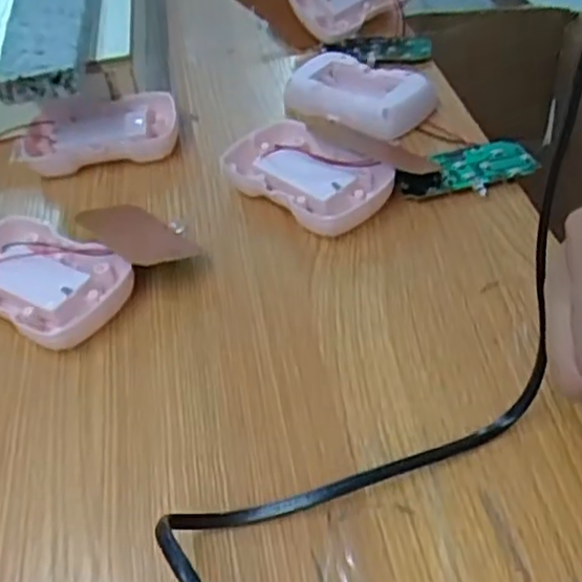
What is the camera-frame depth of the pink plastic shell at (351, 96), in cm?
41.9
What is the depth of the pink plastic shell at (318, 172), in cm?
36.8
